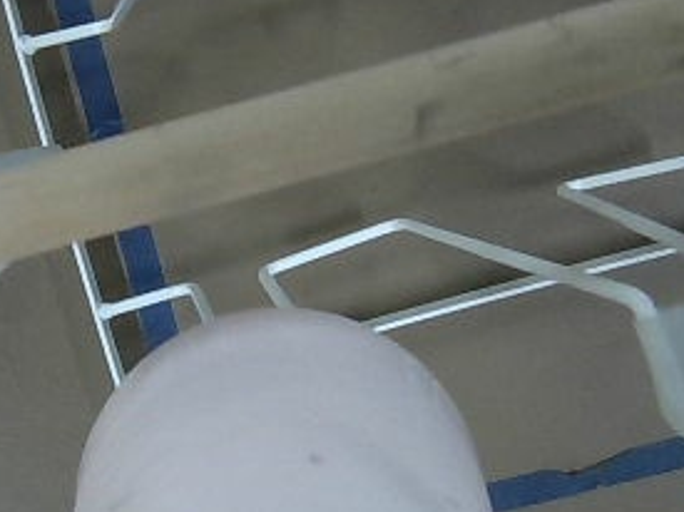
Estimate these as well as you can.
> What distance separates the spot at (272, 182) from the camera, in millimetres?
165 mm
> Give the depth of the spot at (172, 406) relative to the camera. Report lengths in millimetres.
175 mm
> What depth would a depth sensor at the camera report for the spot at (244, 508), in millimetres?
146 mm
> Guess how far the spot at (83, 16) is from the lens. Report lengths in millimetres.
328 mm
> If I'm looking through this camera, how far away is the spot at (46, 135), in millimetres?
324 mm
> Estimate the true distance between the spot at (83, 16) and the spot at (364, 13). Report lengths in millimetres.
80 mm
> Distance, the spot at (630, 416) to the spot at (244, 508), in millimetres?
235 mm
